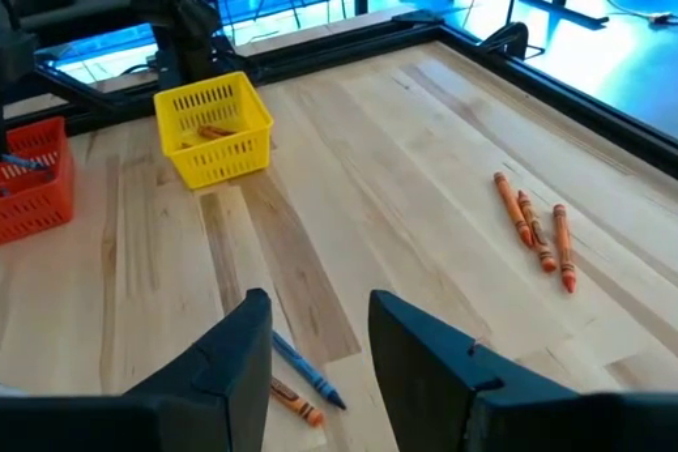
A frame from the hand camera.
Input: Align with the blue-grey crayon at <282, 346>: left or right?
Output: left
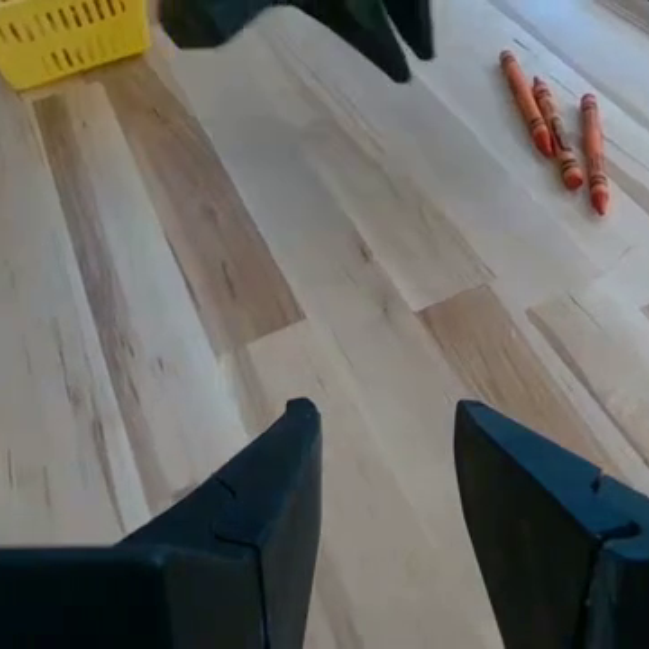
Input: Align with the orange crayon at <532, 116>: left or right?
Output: right
